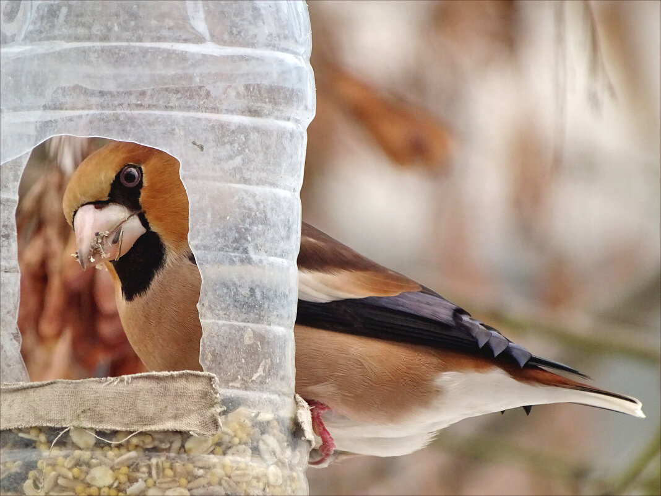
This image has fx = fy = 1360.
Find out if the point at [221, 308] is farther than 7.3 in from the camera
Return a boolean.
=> true
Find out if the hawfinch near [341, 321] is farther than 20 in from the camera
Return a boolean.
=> false
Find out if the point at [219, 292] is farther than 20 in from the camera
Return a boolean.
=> false
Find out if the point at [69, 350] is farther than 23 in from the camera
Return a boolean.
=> false
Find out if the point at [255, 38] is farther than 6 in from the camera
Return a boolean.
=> true
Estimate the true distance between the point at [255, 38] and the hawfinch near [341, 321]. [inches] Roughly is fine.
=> 3 in or so.
